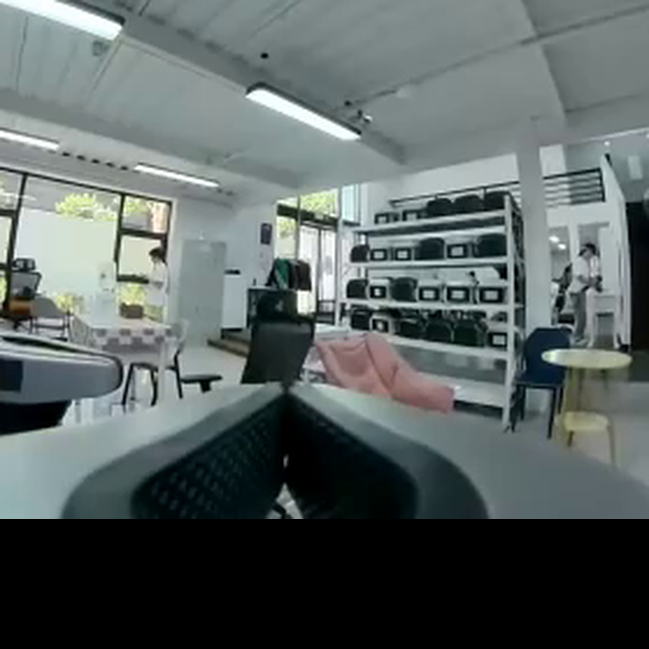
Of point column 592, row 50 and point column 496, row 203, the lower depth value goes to point column 592, row 50.
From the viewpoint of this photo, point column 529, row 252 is eleven feet away.
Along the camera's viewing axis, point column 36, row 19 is five feet out.
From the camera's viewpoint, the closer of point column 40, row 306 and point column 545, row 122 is point column 545, row 122.
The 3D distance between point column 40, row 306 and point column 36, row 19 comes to eleven feet.
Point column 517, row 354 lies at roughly ten feet from the camera.
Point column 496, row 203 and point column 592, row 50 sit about five feet from each other.
